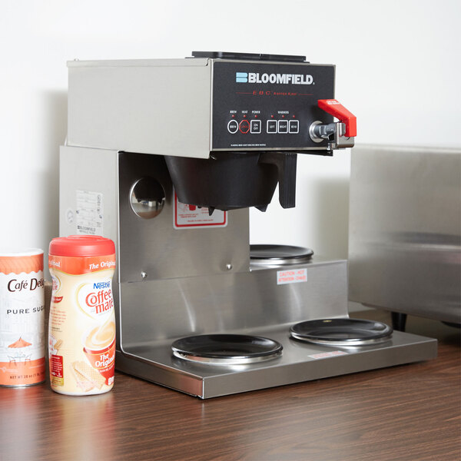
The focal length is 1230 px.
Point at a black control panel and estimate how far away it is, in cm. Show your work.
Location: (269, 104)
Endpoints: (213, 112), (333, 95)
Apparent span = sqrt((333 - 213)^2 + (112 - 95)^2) = 121 px
True span: about 13.1 cm
Distance = focal length * true span / apparent span = 1230 * 13.1 / 121 = 133.2 cm
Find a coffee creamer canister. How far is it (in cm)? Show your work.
Location: (82, 315)
Endpoints: (81, 395), (82, 235)
Apparent span = sqrt((82 - 81)^2 + (395 - 235)^2) = 160 px
True span: about 17.9 cm
Distance = focal length * true span / apparent span = 1230 * 17.9 / 160 = 137.6 cm
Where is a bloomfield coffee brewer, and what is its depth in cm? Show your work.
Location: (198, 221)
Endpoints: (137, 61), (290, 381)
Apparent span = sqrt((290 - 137)^2 + (381 - 61)^2) = 355 px
True span: about 42.3 cm
Distance = focal length * true span / apparent span = 1230 * 42.3 / 355 = 146.6 cm
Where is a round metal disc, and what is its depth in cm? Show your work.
Location: (226, 349)
Endpoints: (171, 348), (281, 349)
Apparent span = sqrt((281 - 171)^2 + (349 - 348)^2) = 110 px
True span: about 13.1 cm
Distance = focal length * true span / apparent span = 1230 * 13.1 / 110 = 146.5 cm
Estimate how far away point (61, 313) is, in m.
1.375
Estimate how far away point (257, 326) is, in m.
1.597
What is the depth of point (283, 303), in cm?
162.2
